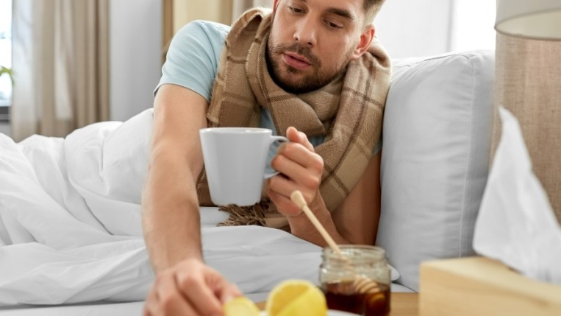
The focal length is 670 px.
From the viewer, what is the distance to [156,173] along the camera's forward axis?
3.76ft

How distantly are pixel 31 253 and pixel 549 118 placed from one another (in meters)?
0.90

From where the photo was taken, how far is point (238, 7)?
330 cm

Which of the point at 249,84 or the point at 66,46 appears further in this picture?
the point at 66,46

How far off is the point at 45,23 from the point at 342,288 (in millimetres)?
3656

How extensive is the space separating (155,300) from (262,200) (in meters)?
0.70

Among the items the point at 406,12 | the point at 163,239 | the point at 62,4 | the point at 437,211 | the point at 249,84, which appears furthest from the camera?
the point at 62,4

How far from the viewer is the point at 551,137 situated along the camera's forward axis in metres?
1.05

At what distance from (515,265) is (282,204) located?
0.41 metres

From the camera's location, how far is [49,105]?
4.08 m

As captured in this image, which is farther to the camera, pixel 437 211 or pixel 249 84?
pixel 249 84

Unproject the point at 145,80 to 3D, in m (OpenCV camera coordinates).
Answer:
(-0.86, -0.49, 4.29)

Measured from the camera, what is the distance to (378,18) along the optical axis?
3.14 metres

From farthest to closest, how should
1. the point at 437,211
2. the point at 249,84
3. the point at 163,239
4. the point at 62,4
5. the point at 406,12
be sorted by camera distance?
the point at 62,4, the point at 406,12, the point at 249,84, the point at 437,211, the point at 163,239

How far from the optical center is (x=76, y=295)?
109cm

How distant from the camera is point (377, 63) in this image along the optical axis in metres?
1.50

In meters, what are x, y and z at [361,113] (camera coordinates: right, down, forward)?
(0.17, -0.09, 1.38)

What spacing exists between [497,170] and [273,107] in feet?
2.64

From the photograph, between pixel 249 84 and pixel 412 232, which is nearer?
pixel 412 232

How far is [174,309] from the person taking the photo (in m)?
0.72

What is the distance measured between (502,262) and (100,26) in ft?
12.4

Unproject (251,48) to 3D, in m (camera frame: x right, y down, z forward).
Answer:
(-0.06, -0.24, 1.48)

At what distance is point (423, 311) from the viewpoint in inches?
29.1
